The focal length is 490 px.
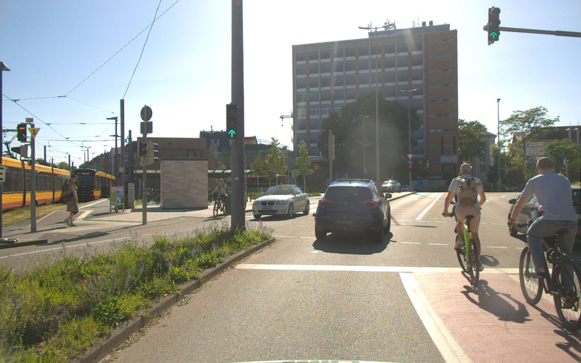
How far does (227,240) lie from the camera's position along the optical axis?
10515mm

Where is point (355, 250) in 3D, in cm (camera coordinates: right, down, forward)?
(136, 156, 1113)

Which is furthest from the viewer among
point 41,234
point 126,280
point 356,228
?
point 41,234

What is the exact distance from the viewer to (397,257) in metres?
10.1

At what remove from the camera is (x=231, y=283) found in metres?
7.36

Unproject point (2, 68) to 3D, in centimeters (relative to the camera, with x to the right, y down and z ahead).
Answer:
(-790, -282, 1321)

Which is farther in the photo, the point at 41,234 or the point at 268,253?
the point at 41,234

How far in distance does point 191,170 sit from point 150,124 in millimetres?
10087

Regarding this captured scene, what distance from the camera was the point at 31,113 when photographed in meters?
16.4

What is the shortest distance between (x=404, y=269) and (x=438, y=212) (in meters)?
16.0

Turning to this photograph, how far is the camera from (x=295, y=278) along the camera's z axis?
7748 millimetres

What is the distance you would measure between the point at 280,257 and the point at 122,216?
49.9 feet

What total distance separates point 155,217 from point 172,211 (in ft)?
10.5

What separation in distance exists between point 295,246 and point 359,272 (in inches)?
138

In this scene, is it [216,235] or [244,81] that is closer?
[216,235]

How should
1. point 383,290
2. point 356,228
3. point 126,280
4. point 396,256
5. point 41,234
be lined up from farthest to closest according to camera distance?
1. point 41,234
2. point 356,228
3. point 396,256
4. point 383,290
5. point 126,280

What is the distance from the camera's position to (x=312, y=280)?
25.1ft

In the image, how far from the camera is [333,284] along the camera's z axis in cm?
731

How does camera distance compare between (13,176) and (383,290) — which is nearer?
(383,290)

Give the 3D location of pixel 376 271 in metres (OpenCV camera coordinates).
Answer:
(1.42, 1.54, 8.52)

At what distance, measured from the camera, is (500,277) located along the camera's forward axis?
810 centimetres

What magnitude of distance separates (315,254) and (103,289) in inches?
201

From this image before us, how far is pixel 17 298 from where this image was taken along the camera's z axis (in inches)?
196
